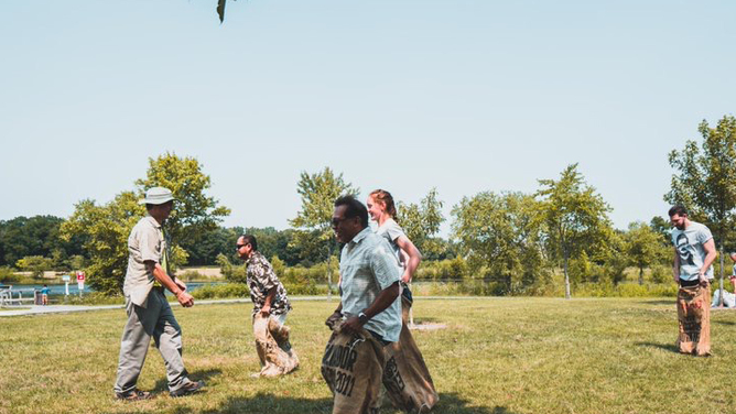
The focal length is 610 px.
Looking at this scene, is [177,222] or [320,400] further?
[177,222]

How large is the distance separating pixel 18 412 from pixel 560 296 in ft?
128

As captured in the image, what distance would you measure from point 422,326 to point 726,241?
1752 centimetres

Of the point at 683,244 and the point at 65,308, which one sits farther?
the point at 65,308

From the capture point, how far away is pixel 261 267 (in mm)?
8545

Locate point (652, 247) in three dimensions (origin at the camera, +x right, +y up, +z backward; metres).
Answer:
(29.60, -4.20, -62.03)

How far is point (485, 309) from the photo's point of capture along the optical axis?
23.3 m

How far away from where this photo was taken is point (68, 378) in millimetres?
8765

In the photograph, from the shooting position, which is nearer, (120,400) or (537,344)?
(120,400)

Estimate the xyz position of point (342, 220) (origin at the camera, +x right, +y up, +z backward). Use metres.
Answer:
(-0.21, -0.12, -5.13)

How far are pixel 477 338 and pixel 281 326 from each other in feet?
17.3

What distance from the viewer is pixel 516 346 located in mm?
11099

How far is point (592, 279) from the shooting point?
163 ft

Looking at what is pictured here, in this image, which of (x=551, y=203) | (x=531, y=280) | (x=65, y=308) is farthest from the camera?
(x=531, y=280)

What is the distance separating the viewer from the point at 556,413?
6069mm

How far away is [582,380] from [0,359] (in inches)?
376

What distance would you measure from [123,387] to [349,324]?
380 cm

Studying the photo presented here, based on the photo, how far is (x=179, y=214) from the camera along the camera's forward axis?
4469 cm

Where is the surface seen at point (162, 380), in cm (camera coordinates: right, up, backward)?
(-277, -236, -847)

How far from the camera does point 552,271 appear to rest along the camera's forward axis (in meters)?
52.5

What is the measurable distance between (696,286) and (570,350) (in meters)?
2.37

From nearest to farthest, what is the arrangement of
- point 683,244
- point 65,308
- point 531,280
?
point 683,244
point 65,308
point 531,280

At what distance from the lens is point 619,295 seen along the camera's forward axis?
39.8m
